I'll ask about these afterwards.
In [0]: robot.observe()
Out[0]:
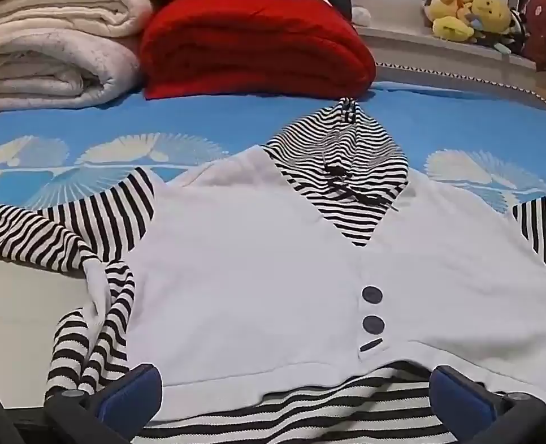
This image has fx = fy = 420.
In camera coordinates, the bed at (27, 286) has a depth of 0.419 m.
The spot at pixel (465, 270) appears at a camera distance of 0.450 m.
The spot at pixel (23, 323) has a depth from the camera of 0.372 m.
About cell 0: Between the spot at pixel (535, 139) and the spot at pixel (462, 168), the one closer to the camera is the spot at pixel (462, 168).
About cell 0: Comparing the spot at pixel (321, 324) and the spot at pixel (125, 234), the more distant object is the spot at pixel (125, 234).
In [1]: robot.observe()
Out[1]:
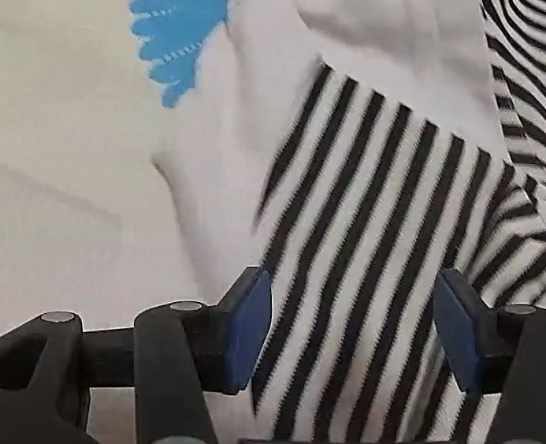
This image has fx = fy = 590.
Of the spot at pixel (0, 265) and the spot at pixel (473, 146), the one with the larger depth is the spot at pixel (473, 146).
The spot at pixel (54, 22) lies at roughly 0.296 m from the camera.
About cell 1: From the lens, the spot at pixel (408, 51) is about 0.321 m away.
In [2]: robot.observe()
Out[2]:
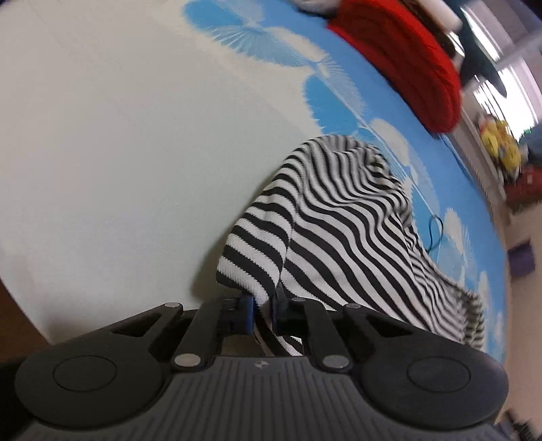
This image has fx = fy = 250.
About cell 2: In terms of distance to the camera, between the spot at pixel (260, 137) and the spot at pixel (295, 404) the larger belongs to the spot at pixel (260, 137).
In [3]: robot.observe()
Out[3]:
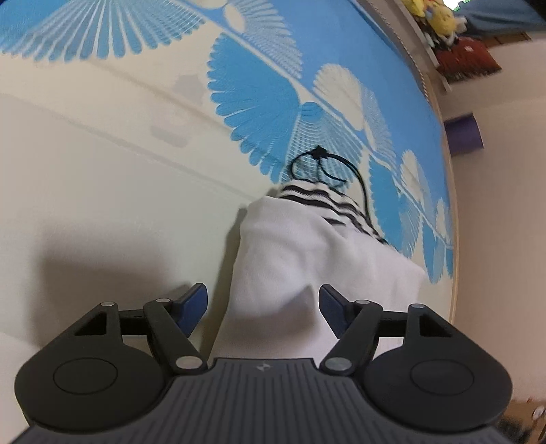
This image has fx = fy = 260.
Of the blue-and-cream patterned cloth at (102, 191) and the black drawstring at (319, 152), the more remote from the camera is the black drawstring.
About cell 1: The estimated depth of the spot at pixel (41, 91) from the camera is 0.285 m.
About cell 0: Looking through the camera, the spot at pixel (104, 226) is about 0.504 m away.
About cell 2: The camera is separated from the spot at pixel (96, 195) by 0.173 m.
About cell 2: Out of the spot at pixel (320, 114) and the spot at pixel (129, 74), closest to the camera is the spot at pixel (129, 74).
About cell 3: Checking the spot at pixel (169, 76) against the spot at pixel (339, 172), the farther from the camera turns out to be the spot at pixel (339, 172).
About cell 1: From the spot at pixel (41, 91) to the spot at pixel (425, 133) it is 0.206 m.
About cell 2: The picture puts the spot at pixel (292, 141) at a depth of 0.307 m.
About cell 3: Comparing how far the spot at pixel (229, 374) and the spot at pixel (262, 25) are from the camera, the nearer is the spot at pixel (229, 374).
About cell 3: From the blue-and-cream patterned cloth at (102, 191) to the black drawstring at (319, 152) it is 0.245 m.
